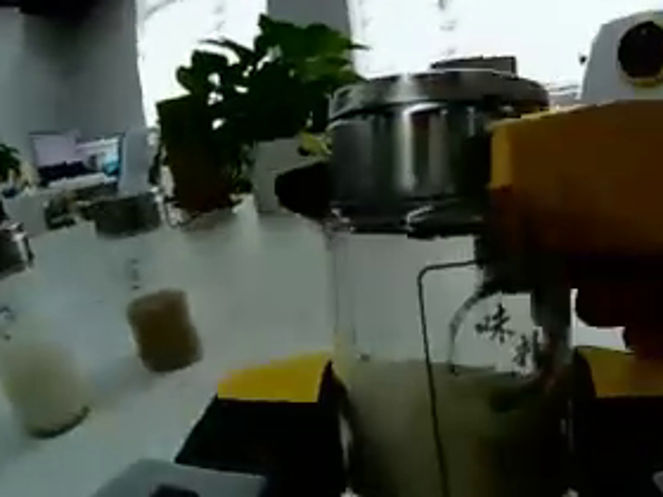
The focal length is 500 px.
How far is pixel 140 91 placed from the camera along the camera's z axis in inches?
157.77

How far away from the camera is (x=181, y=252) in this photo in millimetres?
719

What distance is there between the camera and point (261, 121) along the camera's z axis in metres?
0.904

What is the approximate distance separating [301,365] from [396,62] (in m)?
2.572

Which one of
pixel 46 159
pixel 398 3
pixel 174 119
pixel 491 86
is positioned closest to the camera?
pixel 491 86

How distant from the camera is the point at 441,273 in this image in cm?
8.1

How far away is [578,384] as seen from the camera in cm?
9.2

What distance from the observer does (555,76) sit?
1975 millimetres

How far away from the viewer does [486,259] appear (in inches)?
3.12

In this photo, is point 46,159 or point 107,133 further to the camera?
point 107,133

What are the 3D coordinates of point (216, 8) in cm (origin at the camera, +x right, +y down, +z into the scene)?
(-90.4, -164.0, 322.5)

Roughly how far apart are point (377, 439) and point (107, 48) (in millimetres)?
5036

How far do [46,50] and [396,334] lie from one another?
566.0cm

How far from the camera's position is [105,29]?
4194 mm

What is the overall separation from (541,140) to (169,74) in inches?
163.74

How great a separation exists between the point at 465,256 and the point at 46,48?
5674 millimetres

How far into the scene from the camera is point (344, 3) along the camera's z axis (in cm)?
251.0

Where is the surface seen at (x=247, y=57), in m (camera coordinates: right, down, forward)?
(-0.170, -0.344, 0.881)

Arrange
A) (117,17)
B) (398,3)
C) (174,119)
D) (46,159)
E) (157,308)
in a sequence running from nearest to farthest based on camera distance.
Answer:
(157,308) → (174,119) → (398,3) → (46,159) → (117,17)

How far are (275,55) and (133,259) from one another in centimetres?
67.4

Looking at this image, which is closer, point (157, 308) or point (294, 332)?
point (157, 308)

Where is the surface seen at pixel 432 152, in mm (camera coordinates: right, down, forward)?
(16, -16, 79)
